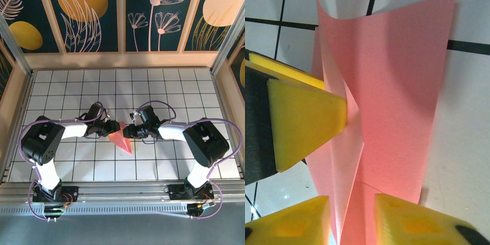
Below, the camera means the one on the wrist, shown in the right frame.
the sheet at <399, 105> from gripper fingertips: 2 inches.
